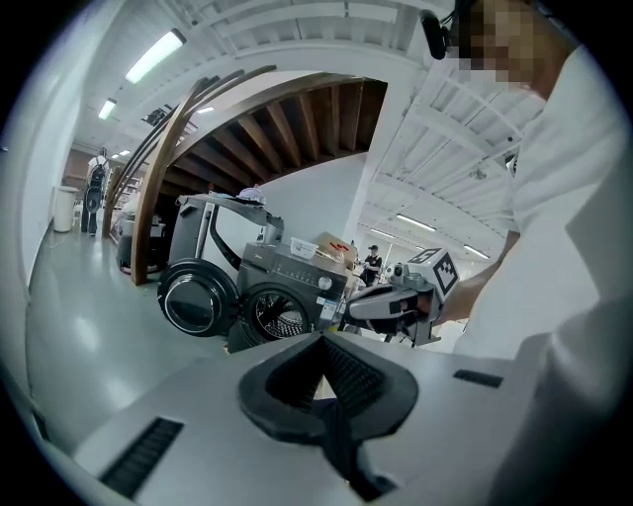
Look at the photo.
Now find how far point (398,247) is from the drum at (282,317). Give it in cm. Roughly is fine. 508 cm or so.
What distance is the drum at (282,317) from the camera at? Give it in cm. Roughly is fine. It's 124 cm away.
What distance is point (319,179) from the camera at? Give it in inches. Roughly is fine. It's 82 in away.
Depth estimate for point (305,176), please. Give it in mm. 2098 mm, roughly.
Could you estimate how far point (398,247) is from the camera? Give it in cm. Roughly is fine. I'd estimate 507 cm.
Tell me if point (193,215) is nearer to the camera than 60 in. Yes
